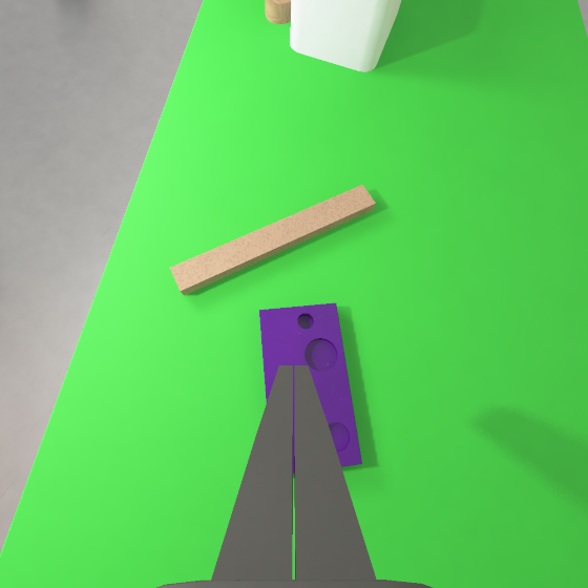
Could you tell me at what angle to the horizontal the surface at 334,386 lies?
0°
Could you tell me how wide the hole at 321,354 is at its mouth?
2.7cm
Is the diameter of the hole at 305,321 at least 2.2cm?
no
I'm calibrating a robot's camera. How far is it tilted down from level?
70°
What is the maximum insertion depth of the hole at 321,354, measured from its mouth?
0.5cm
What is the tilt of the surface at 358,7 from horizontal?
90°
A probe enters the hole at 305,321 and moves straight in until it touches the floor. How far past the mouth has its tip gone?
0.8cm
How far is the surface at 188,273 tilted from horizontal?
0°
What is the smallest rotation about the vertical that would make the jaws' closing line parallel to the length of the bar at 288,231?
28°
